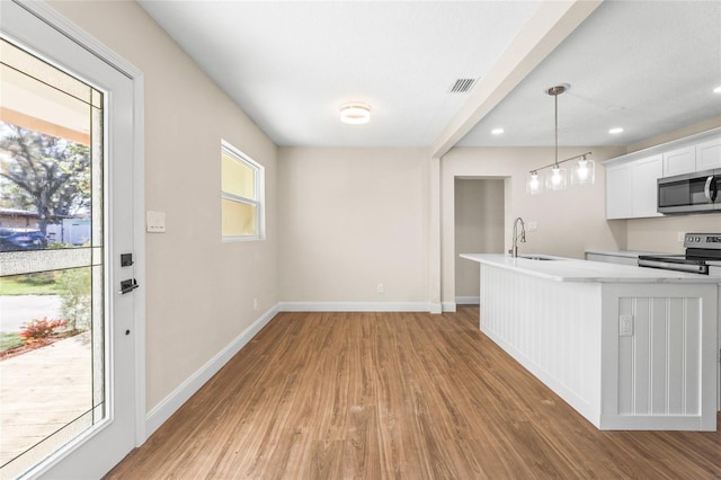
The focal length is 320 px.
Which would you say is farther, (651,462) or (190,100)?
(190,100)

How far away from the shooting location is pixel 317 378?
271 centimetres

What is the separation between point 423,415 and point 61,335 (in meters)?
2.06

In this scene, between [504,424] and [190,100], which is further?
[190,100]

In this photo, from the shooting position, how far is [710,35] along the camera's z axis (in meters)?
2.16

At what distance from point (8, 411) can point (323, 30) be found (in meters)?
2.48

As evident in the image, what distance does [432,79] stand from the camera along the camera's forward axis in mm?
2756

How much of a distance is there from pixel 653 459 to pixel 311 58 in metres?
3.33

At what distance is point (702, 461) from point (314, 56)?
3.46m

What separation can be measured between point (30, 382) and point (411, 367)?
2.51 meters

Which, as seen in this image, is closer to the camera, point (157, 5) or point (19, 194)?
point (19, 194)

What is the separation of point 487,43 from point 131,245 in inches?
104

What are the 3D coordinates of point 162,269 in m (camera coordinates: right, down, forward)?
(-1.30, 0.20, 2.08)

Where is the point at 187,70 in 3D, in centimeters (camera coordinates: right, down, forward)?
(-130, -128, 238)

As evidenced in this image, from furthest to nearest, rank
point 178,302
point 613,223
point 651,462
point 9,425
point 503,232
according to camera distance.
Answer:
point 503,232 → point 613,223 → point 178,302 → point 651,462 → point 9,425

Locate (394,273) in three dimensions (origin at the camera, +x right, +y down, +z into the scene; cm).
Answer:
(55, 53, 501)

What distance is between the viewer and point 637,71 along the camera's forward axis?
263cm

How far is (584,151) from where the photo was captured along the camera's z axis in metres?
4.87

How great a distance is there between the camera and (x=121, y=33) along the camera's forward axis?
1.73 meters

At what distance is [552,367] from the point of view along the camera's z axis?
2.51 meters

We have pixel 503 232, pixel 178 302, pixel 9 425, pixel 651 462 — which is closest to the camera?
pixel 9 425

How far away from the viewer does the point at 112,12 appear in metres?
1.67

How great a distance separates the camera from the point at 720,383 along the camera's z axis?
223cm
